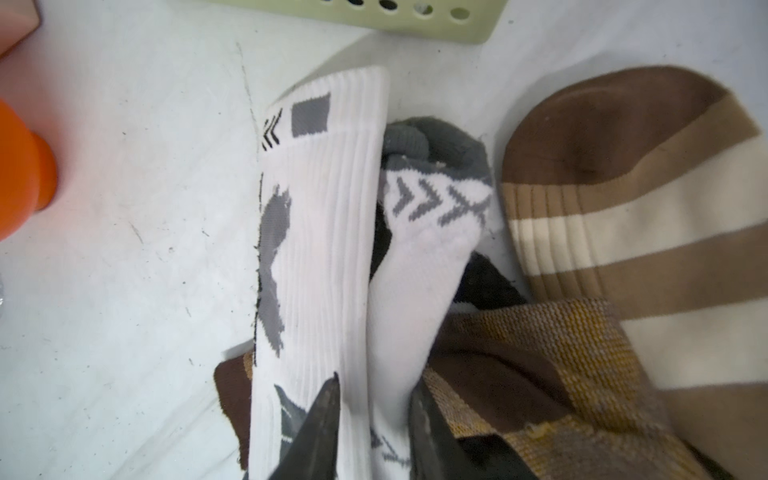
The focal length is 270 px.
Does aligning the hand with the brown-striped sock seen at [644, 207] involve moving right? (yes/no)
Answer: Yes.
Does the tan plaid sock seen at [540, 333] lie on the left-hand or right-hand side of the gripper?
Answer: Right.
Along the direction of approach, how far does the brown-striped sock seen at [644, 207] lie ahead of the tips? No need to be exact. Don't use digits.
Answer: One inch.
